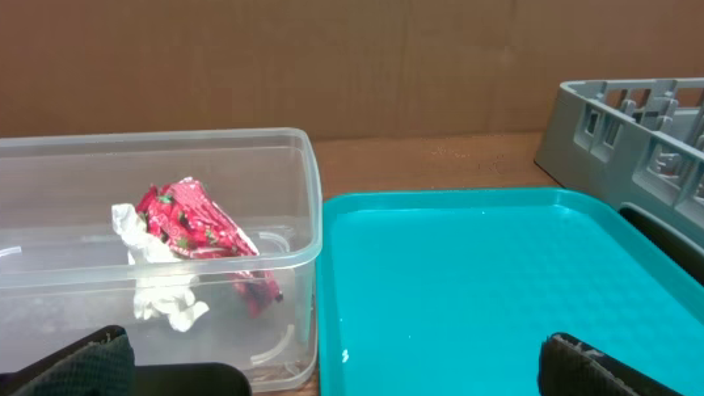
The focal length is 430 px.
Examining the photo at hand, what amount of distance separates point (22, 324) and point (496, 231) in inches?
14.78

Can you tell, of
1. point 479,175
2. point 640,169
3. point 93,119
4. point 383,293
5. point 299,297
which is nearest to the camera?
point 299,297

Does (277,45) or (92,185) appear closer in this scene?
(92,185)

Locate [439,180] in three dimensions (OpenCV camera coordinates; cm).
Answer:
(10.6, -2.1, 52.0)

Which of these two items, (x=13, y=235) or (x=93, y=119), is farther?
(x=93, y=119)

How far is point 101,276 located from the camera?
20.8cm

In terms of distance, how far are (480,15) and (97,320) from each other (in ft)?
1.806

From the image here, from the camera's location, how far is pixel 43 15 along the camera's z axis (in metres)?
0.498

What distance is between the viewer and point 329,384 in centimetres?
26.3

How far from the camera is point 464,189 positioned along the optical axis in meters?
0.501

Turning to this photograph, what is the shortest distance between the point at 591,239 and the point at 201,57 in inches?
19.56

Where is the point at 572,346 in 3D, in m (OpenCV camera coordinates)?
(0.044, 0.030, 0.086)

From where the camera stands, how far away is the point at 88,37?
51.6 centimetres

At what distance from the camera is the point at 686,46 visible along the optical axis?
631 millimetres

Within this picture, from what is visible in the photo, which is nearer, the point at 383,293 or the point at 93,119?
the point at 383,293

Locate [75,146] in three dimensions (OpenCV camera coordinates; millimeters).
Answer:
(-230, -43, 344)

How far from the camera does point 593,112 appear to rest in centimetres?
46.8

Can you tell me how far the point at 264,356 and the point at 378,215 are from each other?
20.5 centimetres

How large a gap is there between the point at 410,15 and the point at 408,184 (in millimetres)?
224

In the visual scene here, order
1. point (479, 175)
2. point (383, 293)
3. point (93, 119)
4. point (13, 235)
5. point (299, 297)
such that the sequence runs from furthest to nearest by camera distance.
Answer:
1. point (93, 119)
2. point (479, 175)
3. point (13, 235)
4. point (383, 293)
5. point (299, 297)

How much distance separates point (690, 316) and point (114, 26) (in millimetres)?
653

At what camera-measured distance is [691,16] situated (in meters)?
0.609

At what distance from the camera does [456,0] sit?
0.550 meters
